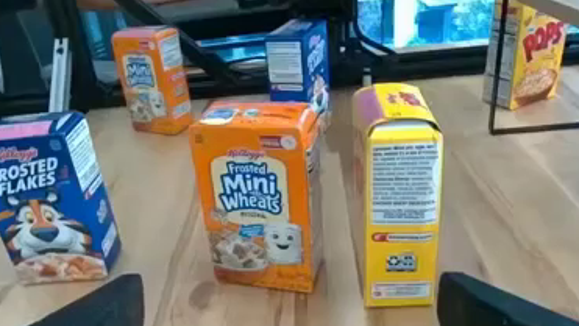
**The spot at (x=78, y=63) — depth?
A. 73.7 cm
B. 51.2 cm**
A

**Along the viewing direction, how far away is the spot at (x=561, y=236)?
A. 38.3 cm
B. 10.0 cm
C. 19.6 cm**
A

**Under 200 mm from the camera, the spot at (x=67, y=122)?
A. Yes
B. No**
B

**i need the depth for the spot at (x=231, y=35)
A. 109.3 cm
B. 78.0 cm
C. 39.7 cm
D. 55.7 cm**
A

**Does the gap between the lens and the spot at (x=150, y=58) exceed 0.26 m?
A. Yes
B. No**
A

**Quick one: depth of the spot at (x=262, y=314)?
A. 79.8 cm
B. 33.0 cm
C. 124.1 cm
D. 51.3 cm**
B

